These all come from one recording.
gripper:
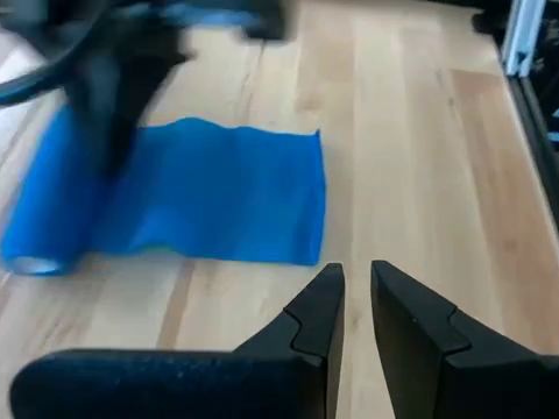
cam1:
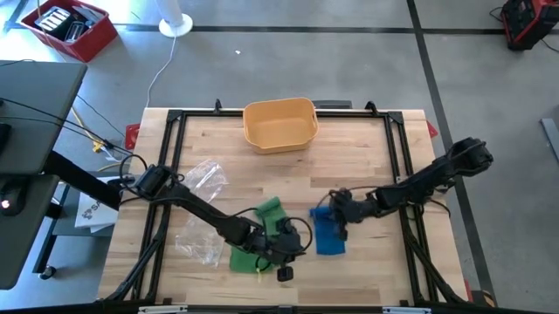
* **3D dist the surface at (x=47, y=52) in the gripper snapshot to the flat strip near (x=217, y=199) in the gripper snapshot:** 0.112 m
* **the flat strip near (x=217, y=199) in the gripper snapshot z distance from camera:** 0.246 m
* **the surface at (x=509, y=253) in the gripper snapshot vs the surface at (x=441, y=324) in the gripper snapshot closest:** the surface at (x=441, y=324) in the gripper snapshot
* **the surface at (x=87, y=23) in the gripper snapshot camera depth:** 0.171 m
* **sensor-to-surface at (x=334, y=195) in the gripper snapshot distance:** 0.252 m
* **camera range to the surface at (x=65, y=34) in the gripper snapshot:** 0.183 m
